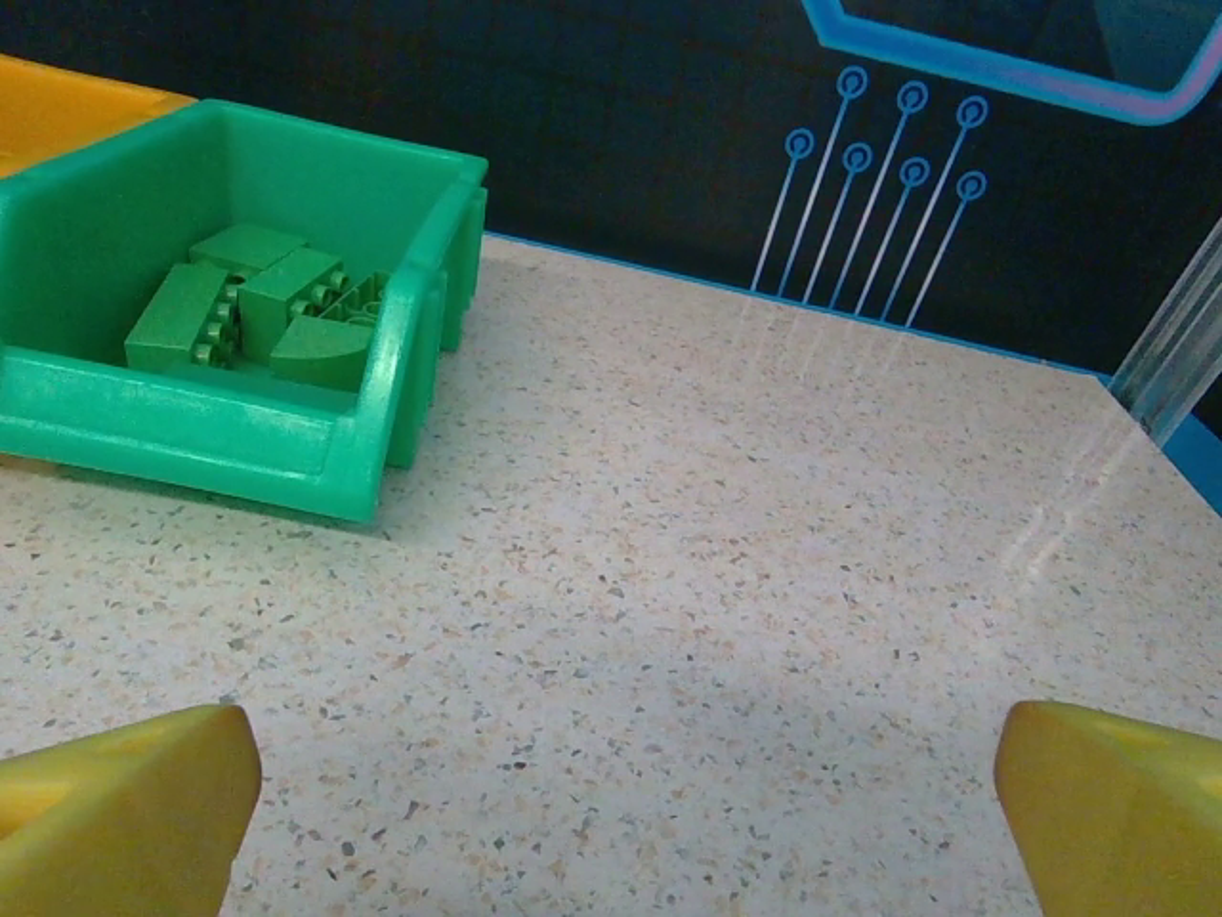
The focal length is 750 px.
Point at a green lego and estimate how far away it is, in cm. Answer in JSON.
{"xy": [188, 325], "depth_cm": 24.9}
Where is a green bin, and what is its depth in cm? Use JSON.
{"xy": [96, 220], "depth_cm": 23.5}
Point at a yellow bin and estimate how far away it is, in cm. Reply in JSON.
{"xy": [58, 113], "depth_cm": 30.4}
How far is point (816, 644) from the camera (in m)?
0.242
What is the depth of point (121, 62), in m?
0.461
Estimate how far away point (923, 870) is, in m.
0.186
